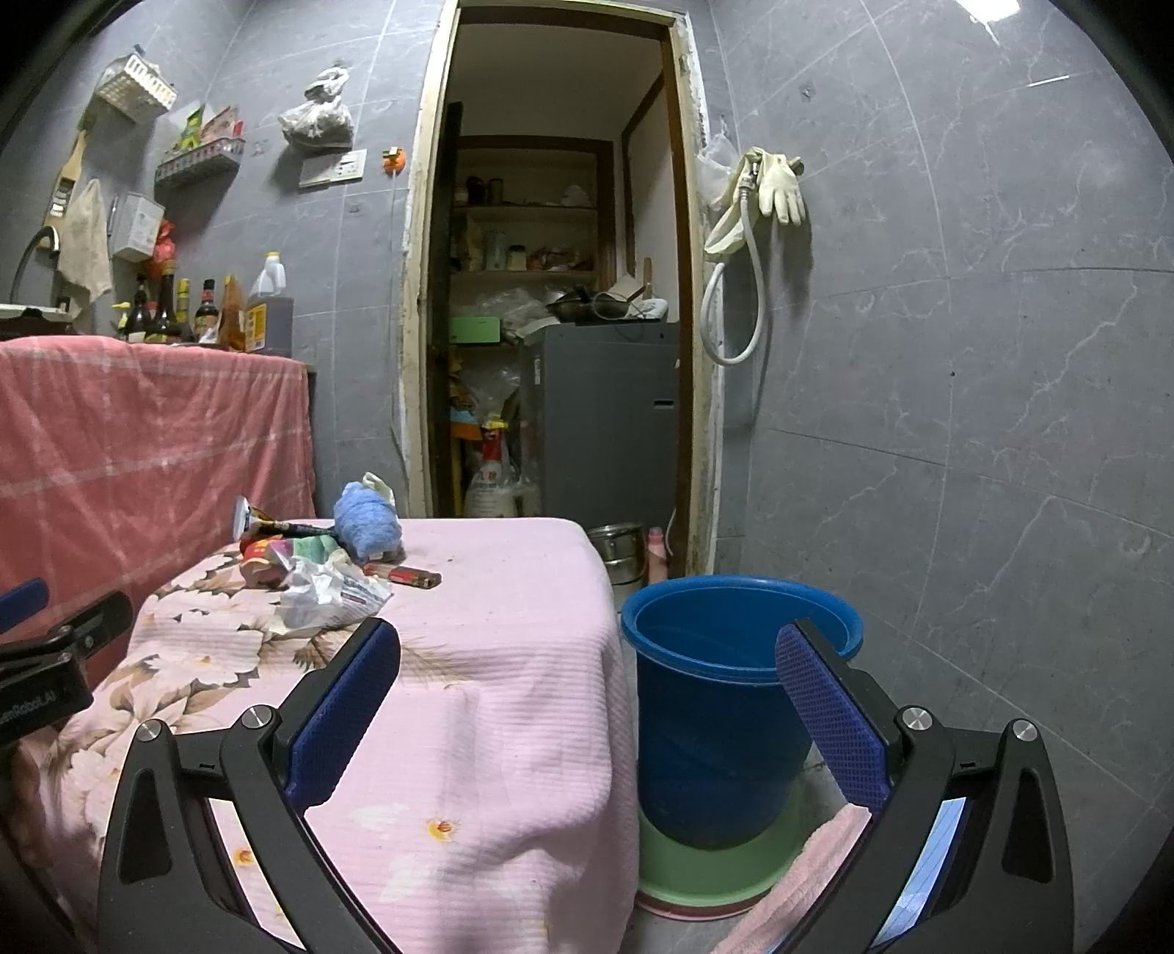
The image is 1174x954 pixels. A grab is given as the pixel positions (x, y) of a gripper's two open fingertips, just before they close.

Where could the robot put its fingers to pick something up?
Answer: [[282, 631], [337, 564]]

